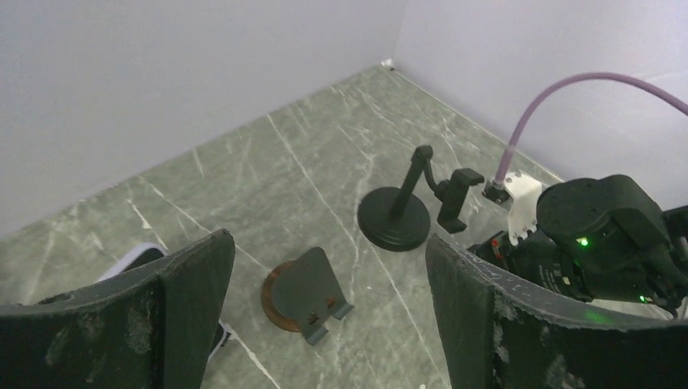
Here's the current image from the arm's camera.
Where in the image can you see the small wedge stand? [312, 292]
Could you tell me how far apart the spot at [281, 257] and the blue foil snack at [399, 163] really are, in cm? not in view
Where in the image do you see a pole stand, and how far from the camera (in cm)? [395, 223], 51.8 cm
